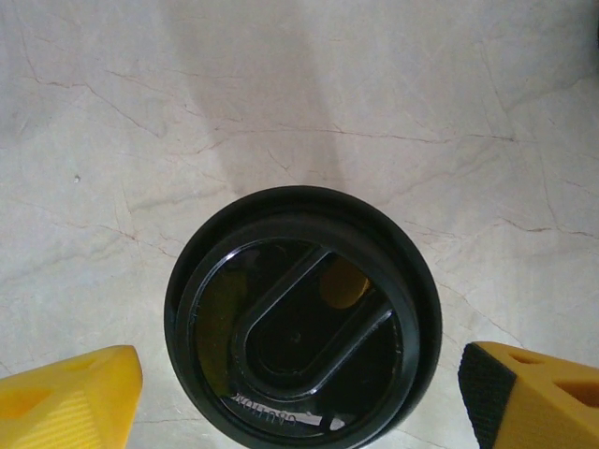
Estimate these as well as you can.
### From the camera, how far is the round black lid at pixel 301,319?
Maybe 10.9 centimeters.

### Need the camera-distance difference: the spot at 357,343 minus the spot at 496,358.
Looks like 2.4 centimeters.

### In terms of distance from the camera, by what margin does the spot at 558,78 exceed the spot at 220,291?
Around 9.3 centimeters deeper.

### What's the camera's distance to the spot at 484,16?
It's 20.5 centimeters away.

### Tell me the distance between the camera and the spot at 330,364.
Its depth is about 10.3 centimeters.

